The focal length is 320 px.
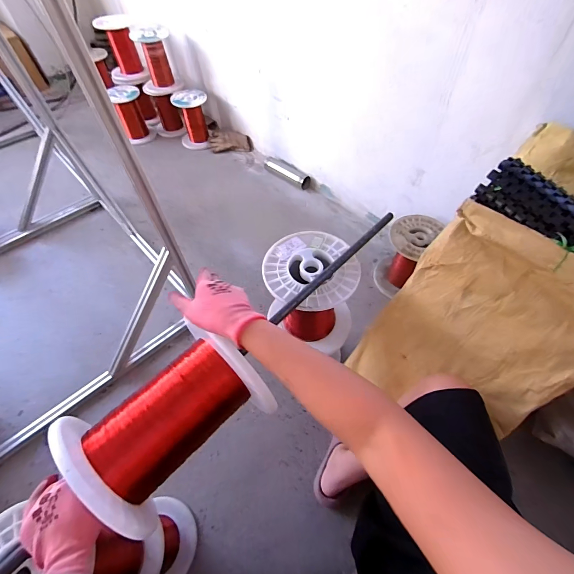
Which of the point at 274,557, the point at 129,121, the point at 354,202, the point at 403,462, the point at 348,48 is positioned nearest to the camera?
the point at 403,462

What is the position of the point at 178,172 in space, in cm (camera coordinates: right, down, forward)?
(-51.4, -54.8, 155.2)

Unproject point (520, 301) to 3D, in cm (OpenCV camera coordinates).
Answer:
(38.1, 2.4, 50.4)

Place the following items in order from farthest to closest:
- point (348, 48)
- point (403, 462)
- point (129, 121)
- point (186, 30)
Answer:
point (129, 121) > point (186, 30) > point (348, 48) > point (403, 462)

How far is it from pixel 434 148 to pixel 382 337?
62.8cm

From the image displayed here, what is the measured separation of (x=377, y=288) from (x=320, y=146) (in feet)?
2.100

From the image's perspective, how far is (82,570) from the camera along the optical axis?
365mm

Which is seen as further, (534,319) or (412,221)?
(412,221)

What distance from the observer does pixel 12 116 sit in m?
2.029

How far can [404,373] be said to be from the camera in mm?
658

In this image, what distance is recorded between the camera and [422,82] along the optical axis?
34.59 inches

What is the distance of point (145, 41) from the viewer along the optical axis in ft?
4.709

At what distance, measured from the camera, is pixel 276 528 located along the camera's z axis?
2.547ft

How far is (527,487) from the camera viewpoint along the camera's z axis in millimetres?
754

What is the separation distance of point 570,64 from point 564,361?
0.621 m

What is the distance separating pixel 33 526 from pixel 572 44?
1.188 m

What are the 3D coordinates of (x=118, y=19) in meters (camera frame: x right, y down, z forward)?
(-0.786, -1.255, 1.533)

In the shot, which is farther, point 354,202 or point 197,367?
point 354,202

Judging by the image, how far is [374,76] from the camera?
3.275 ft

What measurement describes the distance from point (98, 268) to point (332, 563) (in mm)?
1198

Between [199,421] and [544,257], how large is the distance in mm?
564

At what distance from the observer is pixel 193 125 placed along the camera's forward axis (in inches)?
63.08

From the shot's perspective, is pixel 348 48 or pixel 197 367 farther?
pixel 348 48
